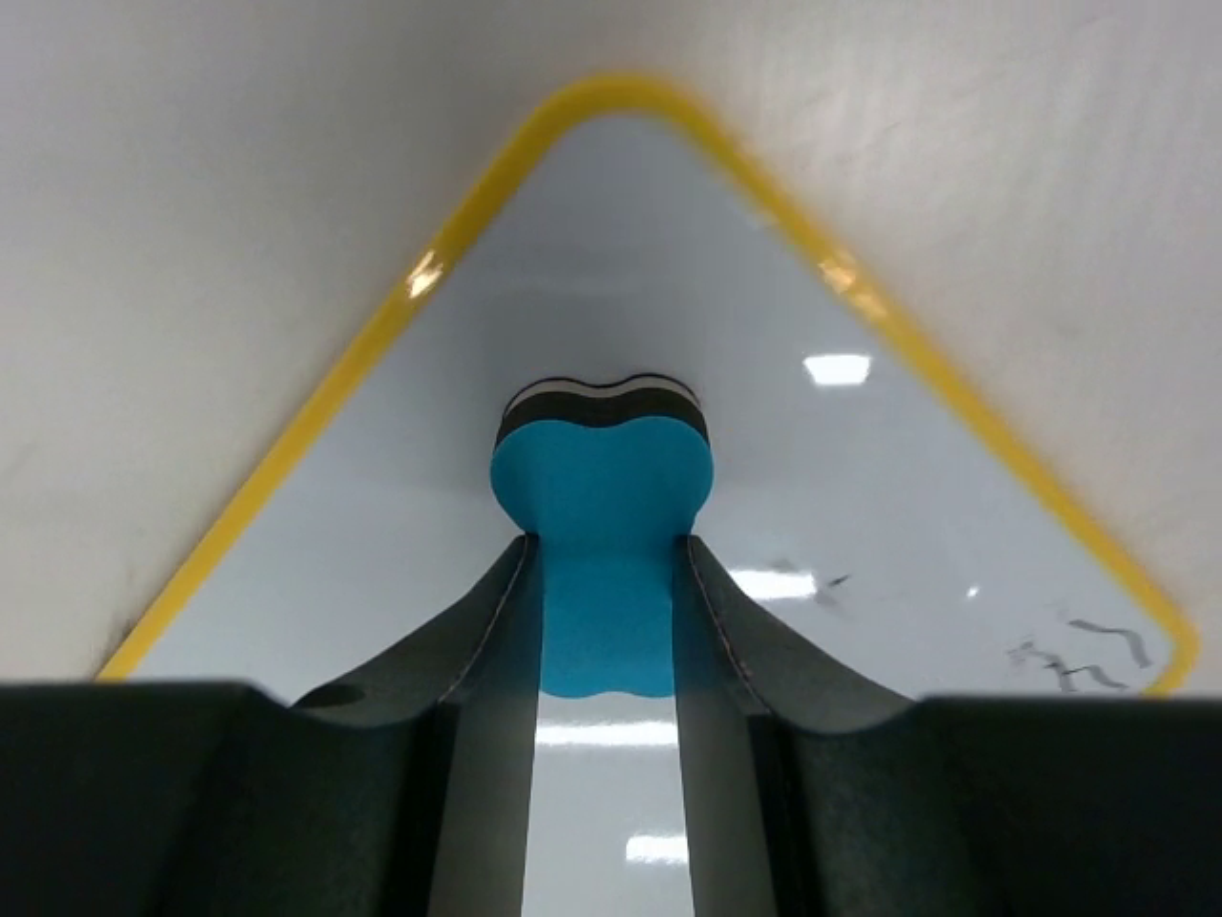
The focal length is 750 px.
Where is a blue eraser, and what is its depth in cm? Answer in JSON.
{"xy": [602, 469], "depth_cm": 13.4}
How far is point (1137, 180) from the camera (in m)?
0.13
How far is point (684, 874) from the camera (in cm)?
24.2
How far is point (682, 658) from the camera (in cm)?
11.6
